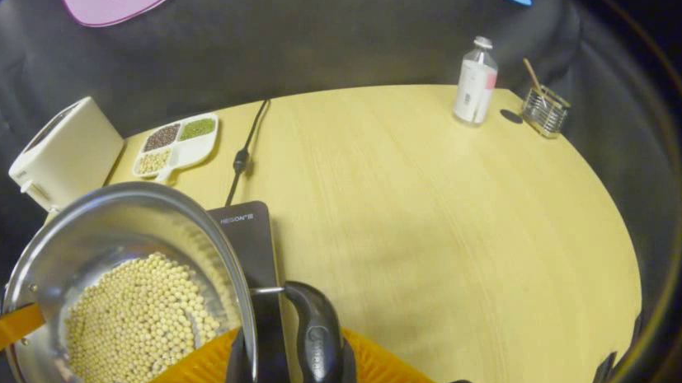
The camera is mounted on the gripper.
(1) Point (398,239) or point (171,199): which one is nearer the camera?
Solution: point (171,199)
(2) Tell me the distance from the camera to point (312,322). (Unit: centimeters) Round it.
Solution: about 11 cm
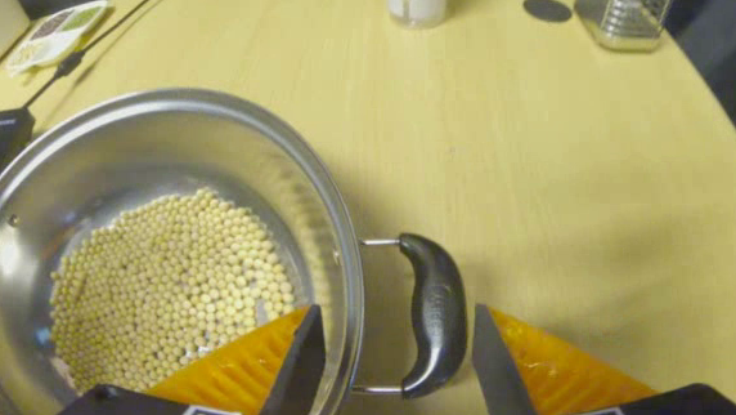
(3) Point (452,230) or point (632,93): which one is nearer the camera?
Solution: point (452,230)
(4) Tell me the distance from the camera to point (660,334). (Unit: centimeters) Round it.
Solution: about 20 cm
